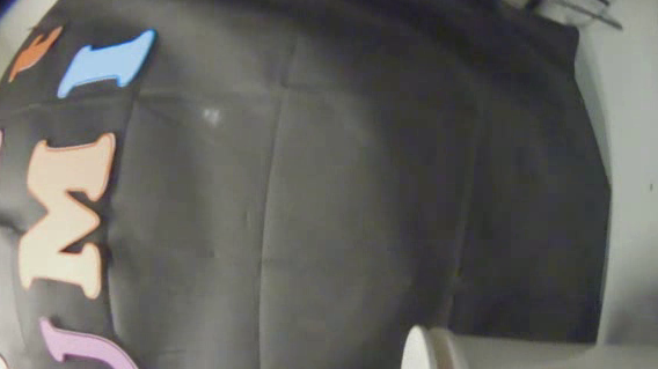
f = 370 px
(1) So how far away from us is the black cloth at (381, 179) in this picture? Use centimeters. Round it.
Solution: about 54cm
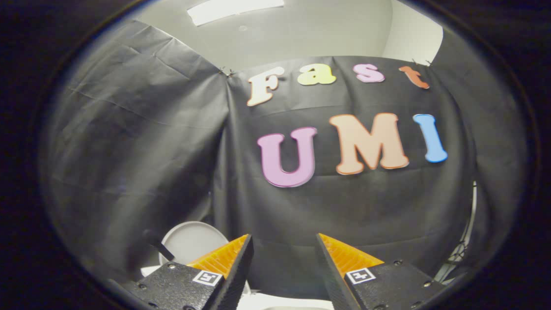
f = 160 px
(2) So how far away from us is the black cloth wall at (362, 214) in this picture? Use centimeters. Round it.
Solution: about 48cm
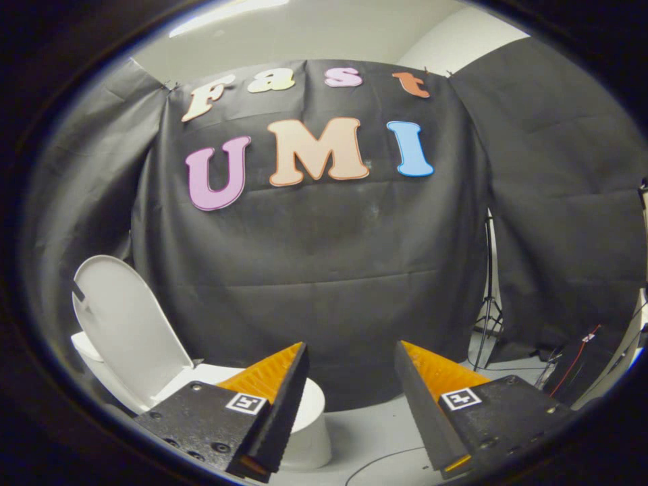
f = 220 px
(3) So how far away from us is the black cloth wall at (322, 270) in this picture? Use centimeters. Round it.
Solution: about 64cm
